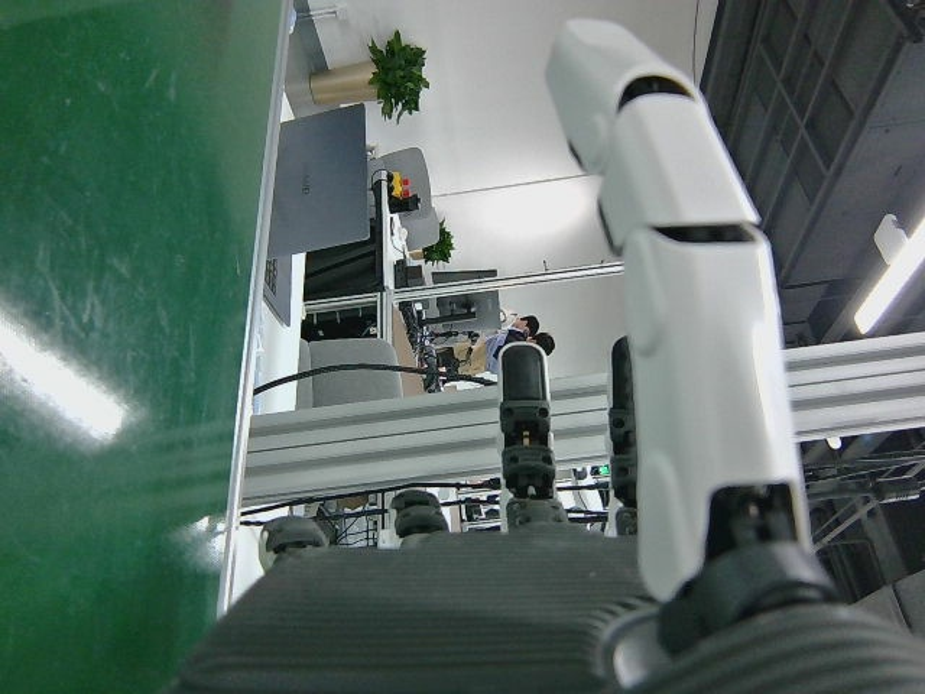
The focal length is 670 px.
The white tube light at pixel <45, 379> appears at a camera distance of 0.18 meters.
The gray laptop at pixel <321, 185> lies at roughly 1.16 meters from the camera.
